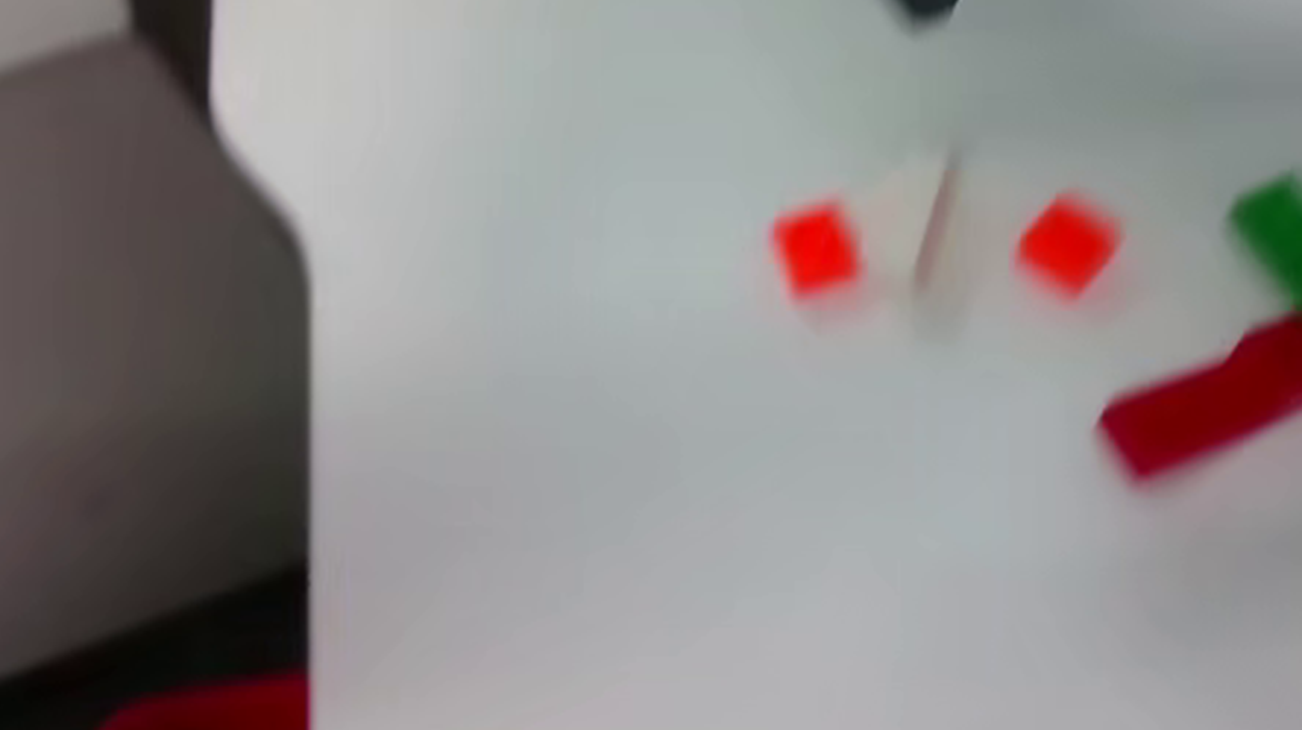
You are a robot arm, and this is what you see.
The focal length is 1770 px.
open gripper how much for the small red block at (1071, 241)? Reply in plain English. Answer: In reality, the small red block at (1071, 241) is 0.017 m wide.
